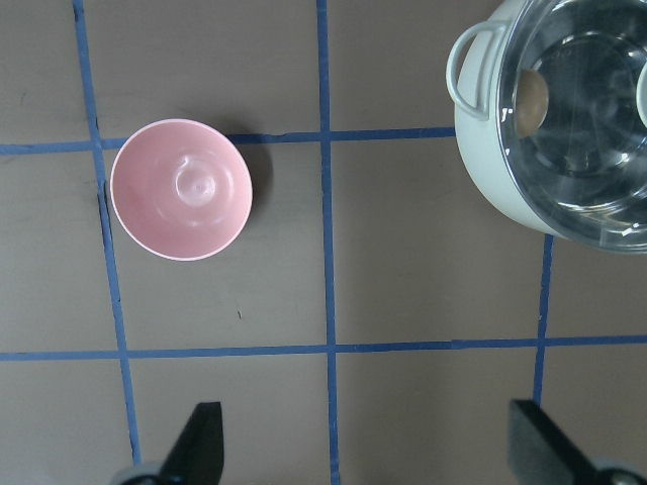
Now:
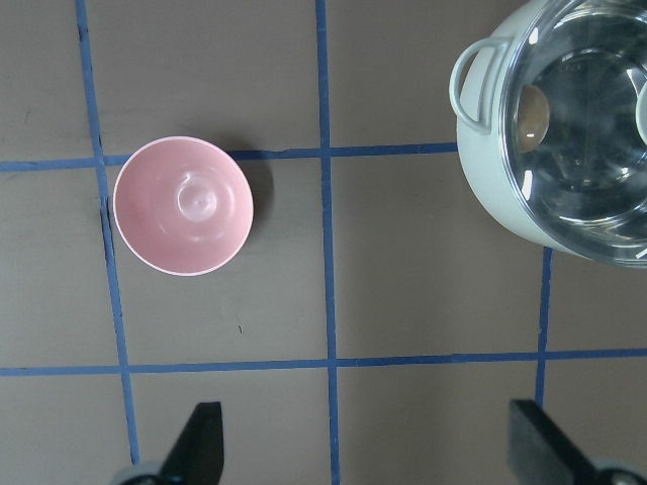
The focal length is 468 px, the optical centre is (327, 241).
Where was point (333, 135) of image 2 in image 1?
[333, 119]
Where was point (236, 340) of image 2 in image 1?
[234, 325]
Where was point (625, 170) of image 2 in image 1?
[624, 155]
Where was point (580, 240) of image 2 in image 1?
[578, 227]
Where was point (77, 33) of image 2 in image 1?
[73, 15]
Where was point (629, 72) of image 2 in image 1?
[630, 55]
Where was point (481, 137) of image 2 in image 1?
[479, 123]
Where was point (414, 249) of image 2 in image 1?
[413, 234]
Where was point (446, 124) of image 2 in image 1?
[445, 108]
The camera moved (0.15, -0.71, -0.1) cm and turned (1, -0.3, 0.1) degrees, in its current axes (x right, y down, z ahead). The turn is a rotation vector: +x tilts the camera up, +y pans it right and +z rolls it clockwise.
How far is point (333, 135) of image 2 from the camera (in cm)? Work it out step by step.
Match in image 1: (333, 119)
Lens distortion: small
With the camera's turn undone = (333, 119) rotated by (-1, 0.3, -0.1) degrees = (335, 128)
Disparity in y = 128 - 135 = -7 px, too small to triangulate
Depth ~ 48.9 cm
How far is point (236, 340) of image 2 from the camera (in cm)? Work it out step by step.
Match in image 1: (234, 325)
Lens distortion: small
With the camera's turn undone = (234, 325) rotated by (-1, 0.3, -0.1) degrees = (236, 334)
Disparity in y = 334 - 340 = -6 px, too small to triangulate
Depth ~ 53.2 cm
